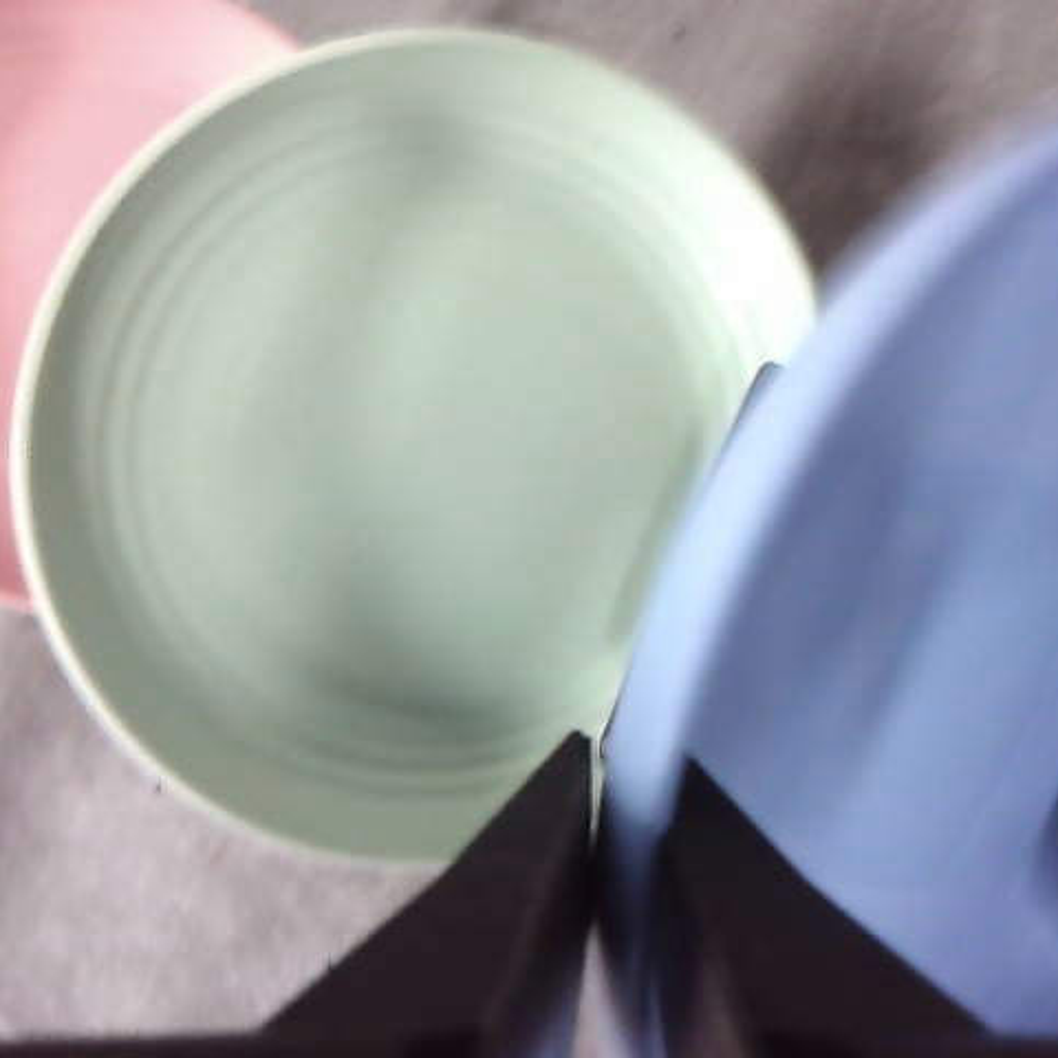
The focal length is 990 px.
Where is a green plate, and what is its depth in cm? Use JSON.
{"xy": [389, 439], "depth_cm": 25.5}
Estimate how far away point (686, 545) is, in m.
0.095
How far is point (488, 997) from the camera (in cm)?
7.0
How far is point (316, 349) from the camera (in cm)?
24.2
